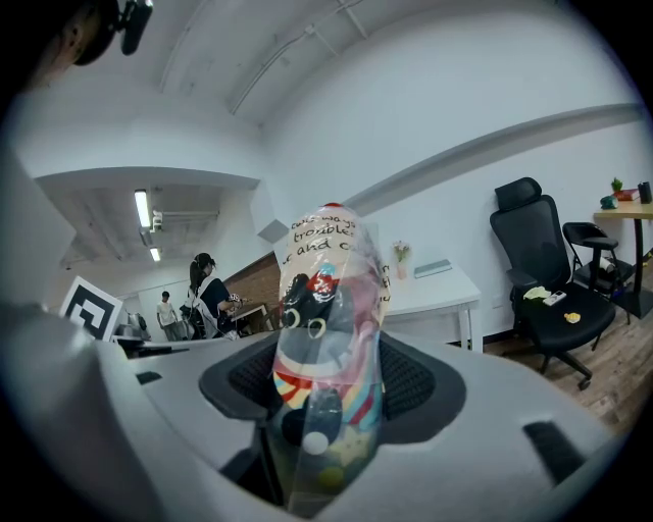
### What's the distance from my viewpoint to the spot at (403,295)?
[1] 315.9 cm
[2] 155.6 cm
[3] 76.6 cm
3

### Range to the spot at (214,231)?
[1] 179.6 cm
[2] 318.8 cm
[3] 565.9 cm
2

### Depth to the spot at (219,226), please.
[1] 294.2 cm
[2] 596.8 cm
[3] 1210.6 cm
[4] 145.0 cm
1

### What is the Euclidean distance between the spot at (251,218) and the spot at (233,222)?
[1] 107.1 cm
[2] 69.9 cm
2

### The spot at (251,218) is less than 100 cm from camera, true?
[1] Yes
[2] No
2

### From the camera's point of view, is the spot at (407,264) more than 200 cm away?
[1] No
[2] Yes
1

